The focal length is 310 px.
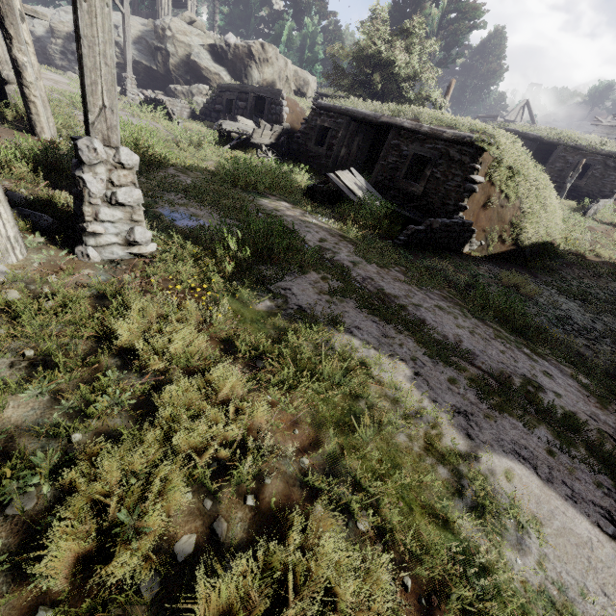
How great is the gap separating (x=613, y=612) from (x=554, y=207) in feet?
48.5

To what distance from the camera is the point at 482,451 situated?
2660mm

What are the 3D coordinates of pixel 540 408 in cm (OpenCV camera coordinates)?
(260, 113, 345)

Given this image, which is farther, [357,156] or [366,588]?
[357,156]

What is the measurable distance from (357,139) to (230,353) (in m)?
12.6

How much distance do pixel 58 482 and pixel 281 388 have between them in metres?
1.61

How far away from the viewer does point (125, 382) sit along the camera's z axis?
2314 millimetres

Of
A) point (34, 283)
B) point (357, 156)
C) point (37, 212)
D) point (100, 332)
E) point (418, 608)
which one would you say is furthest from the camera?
point (357, 156)

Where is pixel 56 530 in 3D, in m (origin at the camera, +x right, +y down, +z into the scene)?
(-1.30, 1.15, 1.59)

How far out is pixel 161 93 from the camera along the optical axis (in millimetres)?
21234

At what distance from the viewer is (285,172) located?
8.83 meters

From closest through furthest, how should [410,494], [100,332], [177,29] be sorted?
[410,494] → [100,332] → [177,29]

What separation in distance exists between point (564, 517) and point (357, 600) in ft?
5.99

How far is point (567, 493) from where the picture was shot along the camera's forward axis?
2.54 meters

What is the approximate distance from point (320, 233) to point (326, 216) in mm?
1914

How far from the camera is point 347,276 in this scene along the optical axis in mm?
4922

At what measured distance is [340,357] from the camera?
10.7 feet

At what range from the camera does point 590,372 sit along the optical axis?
4.62 metres

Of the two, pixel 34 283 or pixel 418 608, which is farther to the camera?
pixel 34 283

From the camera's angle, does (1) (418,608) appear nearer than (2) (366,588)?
No

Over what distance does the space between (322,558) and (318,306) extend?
8.71 ft

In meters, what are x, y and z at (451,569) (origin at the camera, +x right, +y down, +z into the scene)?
(0.90, 1.64, 1.93)

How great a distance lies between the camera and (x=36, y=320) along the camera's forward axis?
2.58 meters
